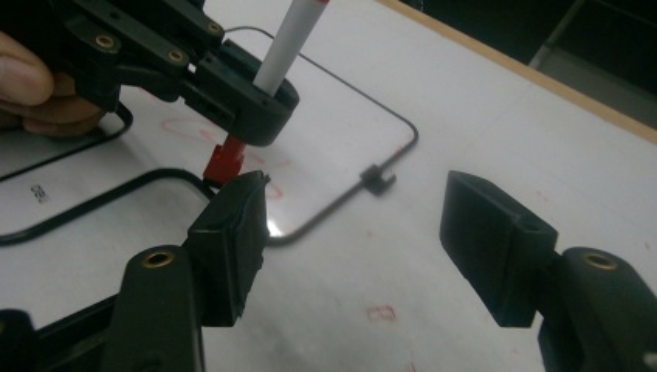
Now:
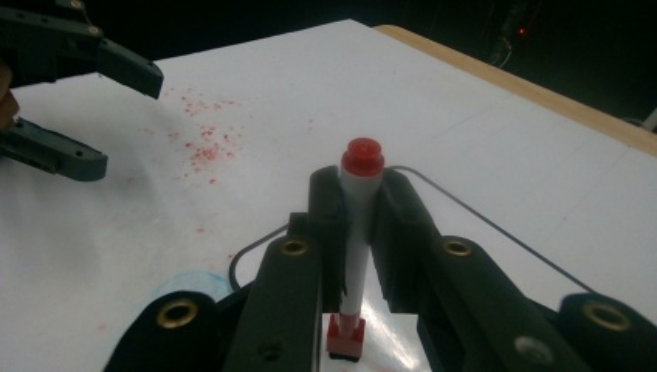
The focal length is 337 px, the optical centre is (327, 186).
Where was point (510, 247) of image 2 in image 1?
[323, 76]
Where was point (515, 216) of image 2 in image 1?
[335, 63]
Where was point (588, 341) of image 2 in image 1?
on the gripper
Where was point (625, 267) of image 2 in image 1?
[402, 92]
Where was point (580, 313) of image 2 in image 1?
on the gripper
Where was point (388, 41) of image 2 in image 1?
out of view
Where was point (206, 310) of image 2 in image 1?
on the gripper
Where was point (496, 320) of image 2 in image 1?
on the gripper
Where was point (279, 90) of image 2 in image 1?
out of view
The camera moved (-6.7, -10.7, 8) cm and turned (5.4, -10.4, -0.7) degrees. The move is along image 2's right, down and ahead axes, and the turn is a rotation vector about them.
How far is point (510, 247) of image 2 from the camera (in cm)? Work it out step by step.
In image 1: (323, 76)
Lens distortion: small
Without the rotation = (323, 76) rotated by (-5.4, 10.4, 0.7) degrees = (385, 109)
Disparity in y = 109 - 247 = -138 px
Pixels from centre = 109 - 186 = -77 px
Depth = (focal length * move down - pixels from centre * move ahead) / disparity = (337 * (-10.7) - (-77) * 8) / (-138) = (-3605.9 - (-616)) / (-138) = -2989.9 / (-138) = 21.7 cm
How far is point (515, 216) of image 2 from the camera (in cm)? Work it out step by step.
In image 1: (335, 63)
Lens distortion: small
Without the rotation = (335, 63) rotated by (-5.4, 10.4, 0.7) degrees = (397, 96)
Disparity in y = 96 - 216 = -120 px
Pixels from centre = 96 - 186 = -90 px
Depth = (focal length * move down - pixels from centre * move ahead) / disparity = (337 * (-10.7) - (-90) * 8) / (-120) = (-3605.9 - (-720)) / (-120) = -2885.9 / (-120) = 24.0 cm
